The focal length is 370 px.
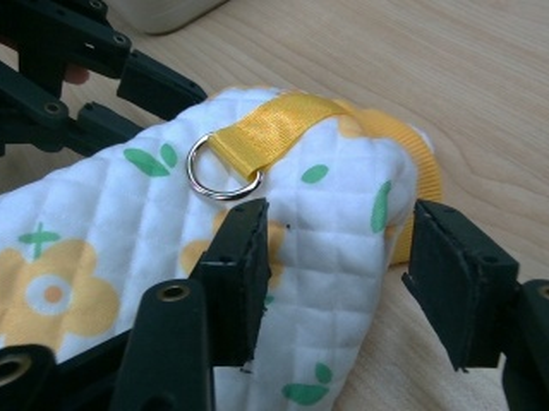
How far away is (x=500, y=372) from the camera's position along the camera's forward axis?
0.12 metres

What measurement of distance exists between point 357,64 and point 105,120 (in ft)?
0.47

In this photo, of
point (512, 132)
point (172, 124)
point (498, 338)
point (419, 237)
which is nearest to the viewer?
point (498, 338)

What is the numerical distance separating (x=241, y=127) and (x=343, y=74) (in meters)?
0.12

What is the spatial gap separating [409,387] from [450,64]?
168 millimetres

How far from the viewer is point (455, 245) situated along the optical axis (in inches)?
2.91

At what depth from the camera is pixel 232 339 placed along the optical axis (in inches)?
2.82

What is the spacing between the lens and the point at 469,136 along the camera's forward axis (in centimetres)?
16.9

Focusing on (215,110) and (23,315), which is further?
(215,110)

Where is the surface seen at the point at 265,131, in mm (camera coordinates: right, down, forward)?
(-3, -22, 113)

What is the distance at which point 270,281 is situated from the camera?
0.320ft

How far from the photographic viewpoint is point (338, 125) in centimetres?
10.9

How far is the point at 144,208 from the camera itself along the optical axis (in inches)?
4.17

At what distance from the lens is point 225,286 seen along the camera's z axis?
69 mm

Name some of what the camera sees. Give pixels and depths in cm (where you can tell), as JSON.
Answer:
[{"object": "cloth", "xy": [323, 223], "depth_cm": 10.1}, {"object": "small metal ring", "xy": [222, 170]}, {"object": "yellow ribbon strap", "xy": [277, 129], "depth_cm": 11.2}]

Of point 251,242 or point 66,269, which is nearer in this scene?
point 251,242

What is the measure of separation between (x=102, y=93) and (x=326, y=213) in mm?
222

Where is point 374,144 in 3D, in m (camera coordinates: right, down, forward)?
(0.029, -0.018, 0.105)
